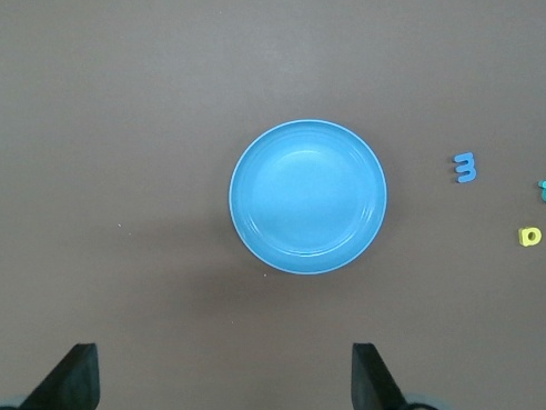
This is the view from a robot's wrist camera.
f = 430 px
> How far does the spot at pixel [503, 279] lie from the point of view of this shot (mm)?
596 mm.
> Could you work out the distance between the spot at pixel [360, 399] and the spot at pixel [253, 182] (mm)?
423 mm.
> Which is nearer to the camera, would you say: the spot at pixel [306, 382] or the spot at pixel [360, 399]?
The spot at pixel [360, 399].
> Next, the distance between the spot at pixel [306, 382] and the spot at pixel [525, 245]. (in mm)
348 mm.
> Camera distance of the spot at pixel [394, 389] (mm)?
122 mm.
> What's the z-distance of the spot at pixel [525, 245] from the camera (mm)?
584 mm.
